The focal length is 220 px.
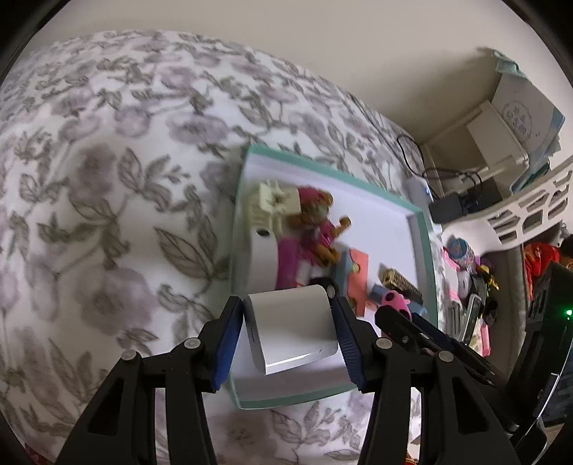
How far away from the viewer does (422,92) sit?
37.3 cm

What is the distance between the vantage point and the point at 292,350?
0.094 m

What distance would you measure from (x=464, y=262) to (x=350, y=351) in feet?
1.657

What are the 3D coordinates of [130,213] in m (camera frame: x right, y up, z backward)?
(-0.134, 0.028, -0.155)

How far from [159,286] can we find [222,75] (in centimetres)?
30.1

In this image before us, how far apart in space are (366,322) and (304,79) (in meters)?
0.426

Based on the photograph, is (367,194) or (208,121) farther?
(367,194)

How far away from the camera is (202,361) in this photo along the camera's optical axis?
0.225ft

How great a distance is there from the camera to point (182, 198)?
0.588 ft

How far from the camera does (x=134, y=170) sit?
163mm

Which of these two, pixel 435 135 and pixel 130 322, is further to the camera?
pixel 435 135

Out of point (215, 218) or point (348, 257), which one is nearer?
point (215, 218)

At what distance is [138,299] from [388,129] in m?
0.546

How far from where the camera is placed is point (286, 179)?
23.2cm

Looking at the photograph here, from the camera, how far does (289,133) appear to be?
26.0cm

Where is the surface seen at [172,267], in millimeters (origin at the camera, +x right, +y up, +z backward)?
(-92, -17, -161)

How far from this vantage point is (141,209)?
0.160m

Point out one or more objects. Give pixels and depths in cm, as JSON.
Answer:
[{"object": "white rounded plastic charger block", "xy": [291, 327], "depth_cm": 9.8}]
